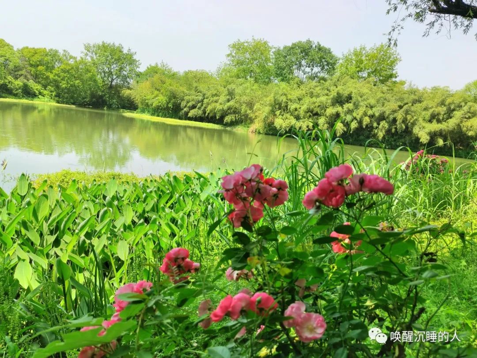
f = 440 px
Guess how far the rose bloom located at (325, 195) is from the lens. Report lengths in inches. ~33.9 inches
Guess how far the pink rose located at (369, 184) is from the lens. Report lengths in inches. ~33.0 inches
Guess how far the cluster of pink flowers located at (342, 190) is from the lens. Report lengths in inches. ~33.5 inches
Guess how far pixel (333, 180) is from the lens. Report lengths in inches. ~33.4 inches
Guess how far pixel (323, 201) is from the lens. Report lengths in inches. ~34.0 inches
